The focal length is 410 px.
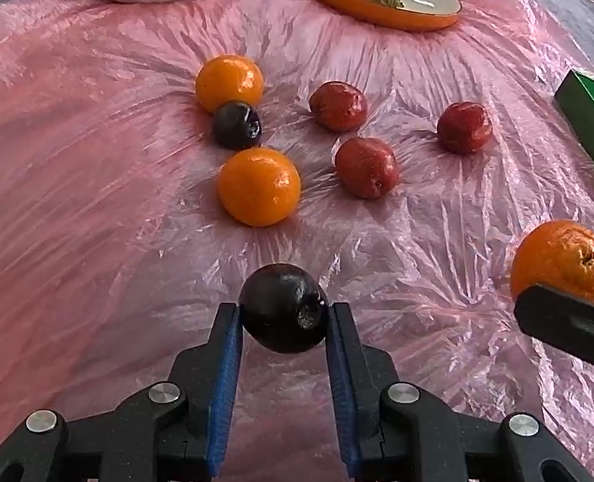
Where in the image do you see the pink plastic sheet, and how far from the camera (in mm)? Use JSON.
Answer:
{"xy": [26, 174], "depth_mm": 169}

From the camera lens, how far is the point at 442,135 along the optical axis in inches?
9.28

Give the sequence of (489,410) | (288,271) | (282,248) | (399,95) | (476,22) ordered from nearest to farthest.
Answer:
(288,271) < (489,410) < (282,248) < (399,95) < (476,22)

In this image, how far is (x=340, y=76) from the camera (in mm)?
264

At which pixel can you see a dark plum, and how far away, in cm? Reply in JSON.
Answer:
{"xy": [285, 307], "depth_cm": 11.2}

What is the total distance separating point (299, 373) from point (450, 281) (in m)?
0.083

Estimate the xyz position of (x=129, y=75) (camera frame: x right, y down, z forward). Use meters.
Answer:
(-0.103, -0.101, 0.222)

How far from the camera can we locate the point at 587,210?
22.5 centimetres

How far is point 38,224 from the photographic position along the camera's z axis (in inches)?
6.27

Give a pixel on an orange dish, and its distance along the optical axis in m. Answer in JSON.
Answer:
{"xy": [385, 12], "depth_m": 0.325}

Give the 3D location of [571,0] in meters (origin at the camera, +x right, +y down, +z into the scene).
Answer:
(0.650, -0.537, 0.664)

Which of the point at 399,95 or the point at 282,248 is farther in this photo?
the point at 399,95

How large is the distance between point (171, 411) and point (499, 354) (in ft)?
0.486

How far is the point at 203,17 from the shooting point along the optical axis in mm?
280

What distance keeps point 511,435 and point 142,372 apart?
0.124 metres

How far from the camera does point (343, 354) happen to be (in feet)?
0.319

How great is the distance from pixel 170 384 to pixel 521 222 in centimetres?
20.5

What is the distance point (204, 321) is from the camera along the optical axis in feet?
0.508

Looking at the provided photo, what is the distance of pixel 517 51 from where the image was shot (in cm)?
33.0

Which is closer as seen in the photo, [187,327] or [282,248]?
[187,327]
